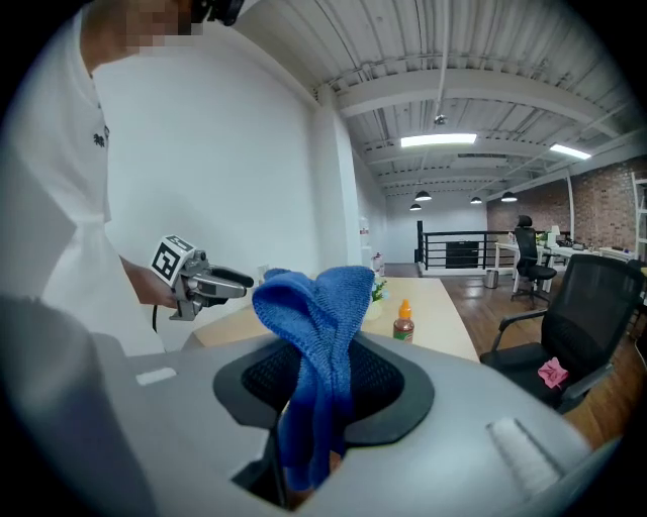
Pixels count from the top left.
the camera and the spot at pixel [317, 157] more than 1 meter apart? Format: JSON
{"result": true}
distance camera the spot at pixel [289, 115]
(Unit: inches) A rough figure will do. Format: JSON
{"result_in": 42}
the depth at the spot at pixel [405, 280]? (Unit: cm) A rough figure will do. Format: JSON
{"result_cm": 96}
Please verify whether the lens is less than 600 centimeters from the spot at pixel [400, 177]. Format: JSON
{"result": true}
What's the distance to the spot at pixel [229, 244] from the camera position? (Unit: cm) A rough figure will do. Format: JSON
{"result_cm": 72}
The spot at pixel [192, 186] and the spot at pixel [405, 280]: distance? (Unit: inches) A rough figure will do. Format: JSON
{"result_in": 52}
